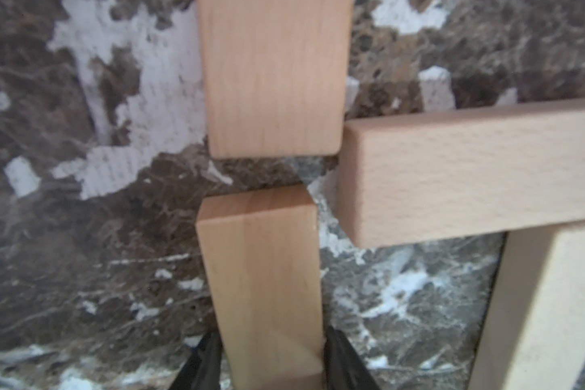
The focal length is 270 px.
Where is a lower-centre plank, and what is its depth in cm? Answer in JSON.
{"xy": [260, 268], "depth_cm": 7.1}
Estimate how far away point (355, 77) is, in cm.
6.8
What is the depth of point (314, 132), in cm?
5.8
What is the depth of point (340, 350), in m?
0.082
